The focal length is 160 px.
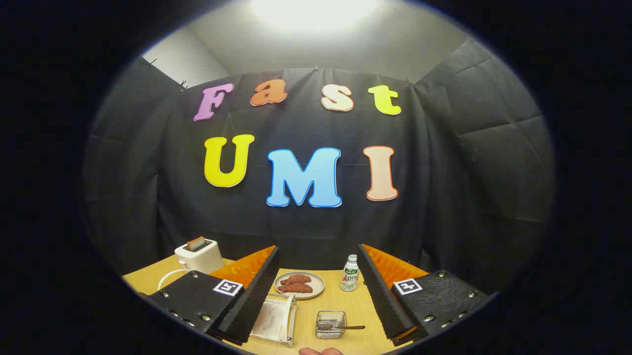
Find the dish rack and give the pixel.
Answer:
[288, 339]

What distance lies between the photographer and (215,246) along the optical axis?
538 millimetres

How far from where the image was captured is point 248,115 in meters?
0.727

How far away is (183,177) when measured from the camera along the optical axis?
2.223ft

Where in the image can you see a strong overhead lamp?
(314, 11)

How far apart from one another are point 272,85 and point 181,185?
33.63 inches

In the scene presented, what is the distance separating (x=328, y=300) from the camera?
42.7 centimetres

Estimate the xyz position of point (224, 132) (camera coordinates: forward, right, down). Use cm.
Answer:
(71.4, -50.8, -31.6)

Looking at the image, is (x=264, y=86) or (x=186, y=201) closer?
(x=186, y=201)

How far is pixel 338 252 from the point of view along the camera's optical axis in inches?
26.91

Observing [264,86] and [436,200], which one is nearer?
[436,200]

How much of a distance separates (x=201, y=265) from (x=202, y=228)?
340 millimetres

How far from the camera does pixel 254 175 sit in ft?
2.317

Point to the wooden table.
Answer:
[356, 305]

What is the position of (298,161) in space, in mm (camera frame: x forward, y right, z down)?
(714, -97, -113)

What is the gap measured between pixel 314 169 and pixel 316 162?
4.0cm

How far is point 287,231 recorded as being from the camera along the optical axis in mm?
690

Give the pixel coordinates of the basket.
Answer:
(333, 319)

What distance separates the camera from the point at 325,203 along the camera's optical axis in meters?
0.696

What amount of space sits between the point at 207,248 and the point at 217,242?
220 mm
